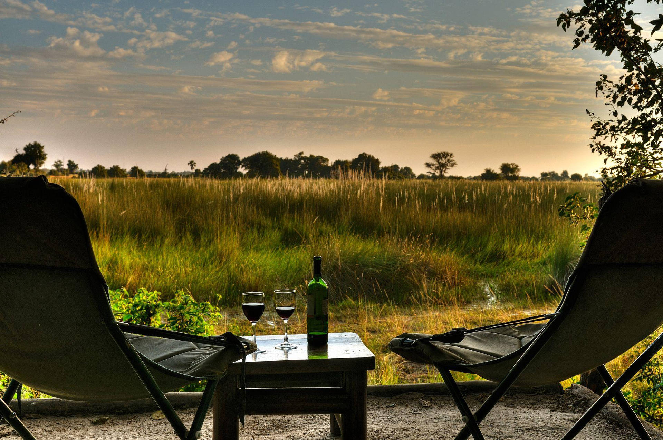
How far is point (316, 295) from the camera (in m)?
1.676
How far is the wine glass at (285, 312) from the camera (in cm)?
170.7
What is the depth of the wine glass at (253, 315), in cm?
167.4
